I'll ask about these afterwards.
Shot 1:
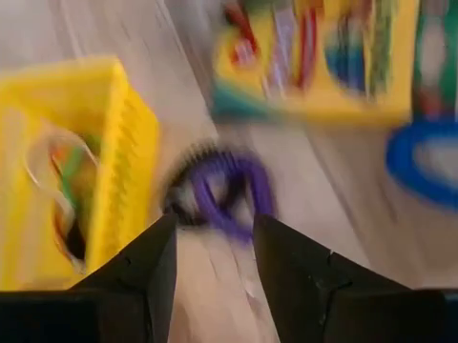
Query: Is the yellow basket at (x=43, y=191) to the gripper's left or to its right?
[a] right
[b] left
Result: b
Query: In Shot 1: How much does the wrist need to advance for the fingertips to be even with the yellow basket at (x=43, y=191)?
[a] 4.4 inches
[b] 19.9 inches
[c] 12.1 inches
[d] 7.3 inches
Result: a
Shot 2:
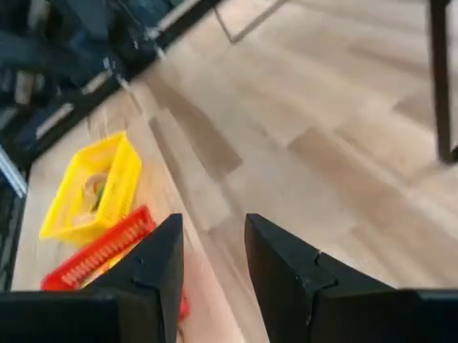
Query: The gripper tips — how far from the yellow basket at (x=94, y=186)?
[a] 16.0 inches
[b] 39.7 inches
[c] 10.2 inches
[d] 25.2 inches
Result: a
